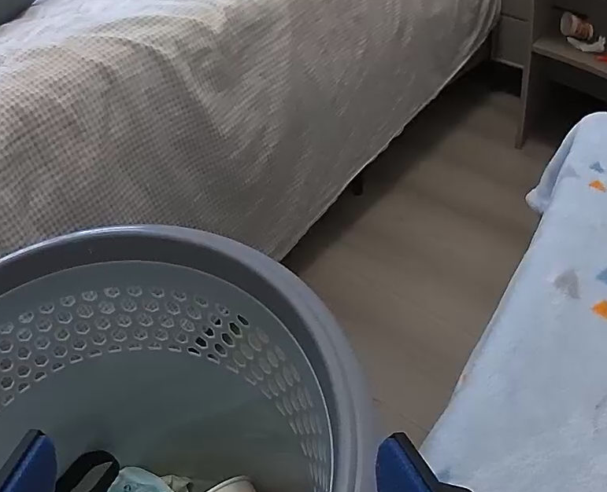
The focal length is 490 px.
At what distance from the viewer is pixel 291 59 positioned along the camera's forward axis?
2.101 ft

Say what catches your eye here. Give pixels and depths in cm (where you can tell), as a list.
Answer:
- grey perforated trash basket (138,244): 24.7 cm
- black ring (83,483)

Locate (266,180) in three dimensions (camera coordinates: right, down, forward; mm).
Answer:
(-50, -93, 678)

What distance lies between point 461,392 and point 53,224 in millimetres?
400

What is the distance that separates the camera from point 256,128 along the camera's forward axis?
24.58 inches

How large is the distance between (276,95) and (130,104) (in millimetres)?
229

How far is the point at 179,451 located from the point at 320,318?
0.228m

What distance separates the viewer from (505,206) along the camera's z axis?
1.019m

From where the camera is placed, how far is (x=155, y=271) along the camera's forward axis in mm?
253

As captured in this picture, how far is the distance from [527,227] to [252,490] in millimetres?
852

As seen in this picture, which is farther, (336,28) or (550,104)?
(550,104)

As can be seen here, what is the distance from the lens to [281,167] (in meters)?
0.703

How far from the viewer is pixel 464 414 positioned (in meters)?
0.187

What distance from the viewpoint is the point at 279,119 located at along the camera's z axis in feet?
2.167

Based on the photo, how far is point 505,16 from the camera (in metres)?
1.278

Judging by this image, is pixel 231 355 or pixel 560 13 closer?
pixel 231 355

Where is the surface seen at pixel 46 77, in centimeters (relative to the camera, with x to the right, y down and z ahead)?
(-23.8, -17.2, 39.9)

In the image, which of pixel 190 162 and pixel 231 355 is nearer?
pixel 231 355
